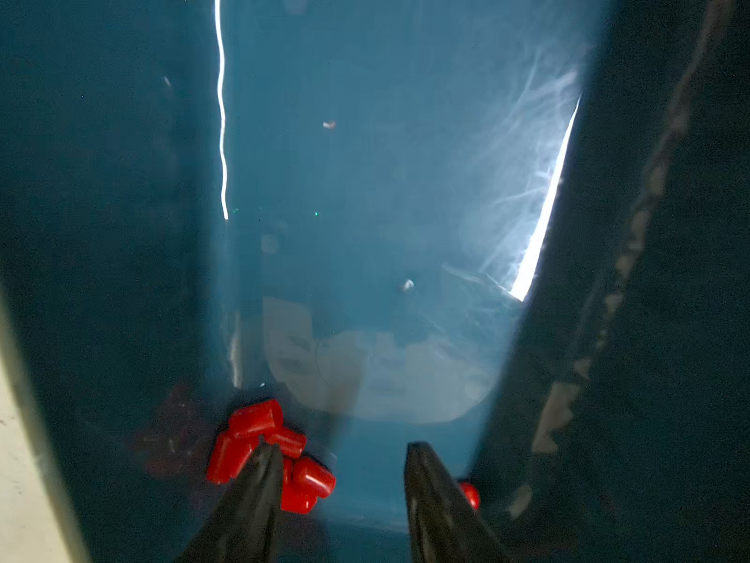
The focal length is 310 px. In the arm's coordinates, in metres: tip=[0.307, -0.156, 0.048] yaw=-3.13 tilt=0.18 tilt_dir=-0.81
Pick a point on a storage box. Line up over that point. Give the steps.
Storage box: pixel (383, 196)
Where the gripper would land: (354, 379)
Gap right in the picture ≈ 0.010 m
Gap up in the picture ≈ 0.069 m
Picture right, in the arm's axes = (cos(yaw), sin(yaw)) = (cos(-3.13), sin(-3.13)) = (-1.000, -0.012)
Picture up, in the arm's axes = (-sin(yaw), cos(yaw)) = (0.012, -1.000)
Move = gap right × picture right + gap up × picture up = 0.010 × (-1.000, -0.012) + 0.069 × (0.012, -1.000) = (-0.009, -0.069) m
Target = tip + move = (0.307, -0.156) + (-0.009, -0.069) = (0.298, -0.225) m
Length of the move = √((-0.009)² + (-0.069)²) = 0.070 m
Lined up before moving (within 0.02 m)? 0.070 ≥ 0.02, so no
